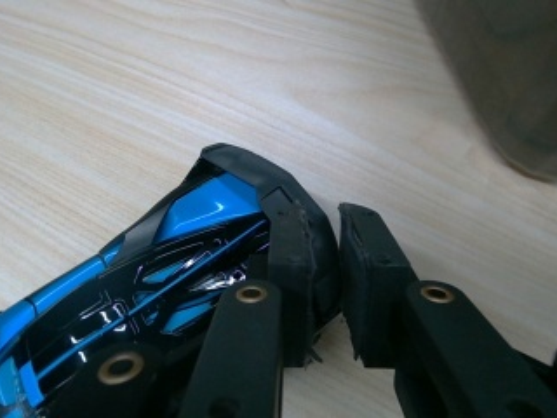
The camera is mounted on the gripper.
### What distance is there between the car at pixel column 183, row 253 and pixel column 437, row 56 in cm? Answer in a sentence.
I'd say 14.4cm.

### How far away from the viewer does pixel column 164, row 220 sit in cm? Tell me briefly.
About 11.6cm from the camera.

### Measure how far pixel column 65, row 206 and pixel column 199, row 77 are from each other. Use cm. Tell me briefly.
Around 8.5cm.

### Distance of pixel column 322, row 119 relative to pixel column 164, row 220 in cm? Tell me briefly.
About 8.5cm.

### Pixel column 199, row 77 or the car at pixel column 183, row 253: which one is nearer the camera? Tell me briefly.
Looks like the car at pixel column 183, row 253.

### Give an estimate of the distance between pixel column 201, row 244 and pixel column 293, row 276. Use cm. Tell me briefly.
approx 4.3cm

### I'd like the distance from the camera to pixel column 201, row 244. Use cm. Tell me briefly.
Roughly 11.0cm.

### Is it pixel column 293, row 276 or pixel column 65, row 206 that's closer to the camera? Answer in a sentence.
The nearer one is pixel column 293, row 276.

